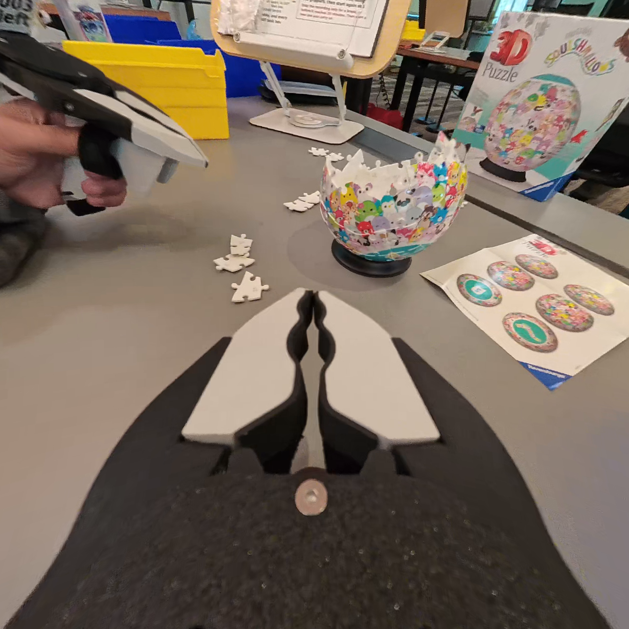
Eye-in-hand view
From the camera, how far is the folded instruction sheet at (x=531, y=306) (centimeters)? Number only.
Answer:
26.3
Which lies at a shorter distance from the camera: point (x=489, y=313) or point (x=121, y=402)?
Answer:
point (x=121, y=402)
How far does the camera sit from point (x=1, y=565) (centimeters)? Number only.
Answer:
12.3
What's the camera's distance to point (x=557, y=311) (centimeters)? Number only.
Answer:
25.9
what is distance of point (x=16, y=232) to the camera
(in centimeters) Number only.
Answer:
25.2
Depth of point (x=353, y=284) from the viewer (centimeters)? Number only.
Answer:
26.6
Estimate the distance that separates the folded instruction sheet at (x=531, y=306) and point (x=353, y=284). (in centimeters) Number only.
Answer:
17.8
